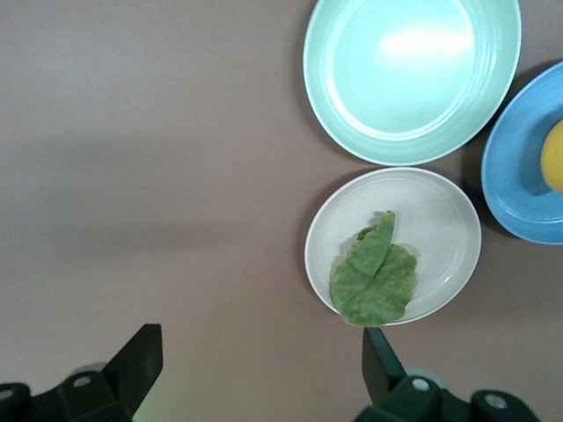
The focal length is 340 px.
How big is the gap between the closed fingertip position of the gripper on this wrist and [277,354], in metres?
0.33

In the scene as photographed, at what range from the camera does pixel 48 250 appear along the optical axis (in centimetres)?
41.5

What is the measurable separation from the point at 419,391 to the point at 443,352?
42.4cm

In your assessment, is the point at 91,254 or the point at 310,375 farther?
the point at 310,375

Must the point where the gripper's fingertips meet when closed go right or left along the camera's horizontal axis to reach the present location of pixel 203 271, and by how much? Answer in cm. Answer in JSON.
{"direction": "left", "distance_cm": 9.0}

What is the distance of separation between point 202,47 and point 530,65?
32.4 centimetres

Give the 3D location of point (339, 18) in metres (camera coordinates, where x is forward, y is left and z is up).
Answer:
(0.315, -0.052, 0.184)

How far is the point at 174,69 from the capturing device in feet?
1.12

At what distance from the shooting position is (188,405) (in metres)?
0.50

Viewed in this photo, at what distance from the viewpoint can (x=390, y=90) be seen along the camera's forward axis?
0.34 m

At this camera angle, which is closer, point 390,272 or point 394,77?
point 394,77

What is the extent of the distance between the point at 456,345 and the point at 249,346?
281 mm

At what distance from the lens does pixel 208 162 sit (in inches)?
14.79

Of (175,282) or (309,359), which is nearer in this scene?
(175,282)

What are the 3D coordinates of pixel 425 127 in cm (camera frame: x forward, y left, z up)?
(35.3, -14.7, 9.0)

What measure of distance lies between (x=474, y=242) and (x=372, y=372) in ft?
1.03

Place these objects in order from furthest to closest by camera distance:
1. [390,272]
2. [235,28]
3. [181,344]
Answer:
[181,344] > [390,272] > [235,28]

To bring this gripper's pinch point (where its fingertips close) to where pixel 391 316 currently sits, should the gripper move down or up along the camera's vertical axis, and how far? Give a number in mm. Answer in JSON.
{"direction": "down", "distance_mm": 64}

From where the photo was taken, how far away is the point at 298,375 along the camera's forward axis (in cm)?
48.0

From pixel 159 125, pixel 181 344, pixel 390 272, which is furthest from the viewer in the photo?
pixel 181 344

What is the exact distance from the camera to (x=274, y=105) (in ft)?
1.16

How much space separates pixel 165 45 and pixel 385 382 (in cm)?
34.9

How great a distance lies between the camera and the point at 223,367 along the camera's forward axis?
1.562ft

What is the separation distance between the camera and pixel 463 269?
0.40 metres

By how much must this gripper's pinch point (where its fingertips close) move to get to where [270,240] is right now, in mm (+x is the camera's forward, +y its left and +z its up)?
(244, 6, 32)

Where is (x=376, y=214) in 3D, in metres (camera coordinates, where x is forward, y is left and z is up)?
(0.390, -0.106, 0.001)

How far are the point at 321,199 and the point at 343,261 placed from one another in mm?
79
